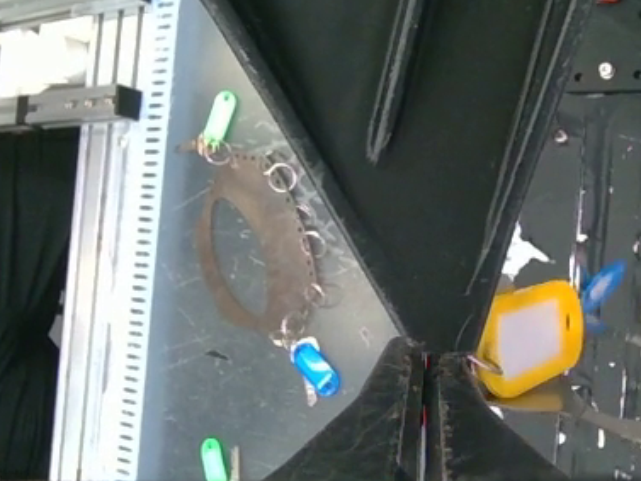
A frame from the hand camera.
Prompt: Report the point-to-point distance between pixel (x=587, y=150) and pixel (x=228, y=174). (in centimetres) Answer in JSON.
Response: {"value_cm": 32}

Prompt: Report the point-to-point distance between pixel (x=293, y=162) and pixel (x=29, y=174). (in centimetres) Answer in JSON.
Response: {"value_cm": 41}

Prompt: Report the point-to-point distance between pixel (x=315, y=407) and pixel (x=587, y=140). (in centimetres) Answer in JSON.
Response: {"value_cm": 30}

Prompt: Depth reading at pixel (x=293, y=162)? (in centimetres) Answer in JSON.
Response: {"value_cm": 63}

